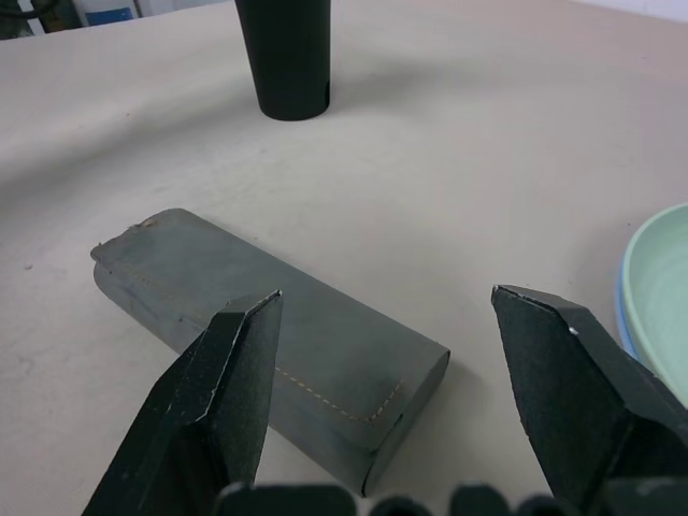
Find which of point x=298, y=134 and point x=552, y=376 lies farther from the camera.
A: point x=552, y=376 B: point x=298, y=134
B
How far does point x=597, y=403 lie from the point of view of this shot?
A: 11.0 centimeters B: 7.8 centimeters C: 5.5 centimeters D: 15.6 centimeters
C
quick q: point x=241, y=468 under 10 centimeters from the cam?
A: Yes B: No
A
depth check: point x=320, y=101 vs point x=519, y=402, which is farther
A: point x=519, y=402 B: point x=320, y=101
B
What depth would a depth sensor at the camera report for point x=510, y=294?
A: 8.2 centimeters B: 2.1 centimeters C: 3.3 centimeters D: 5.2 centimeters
A
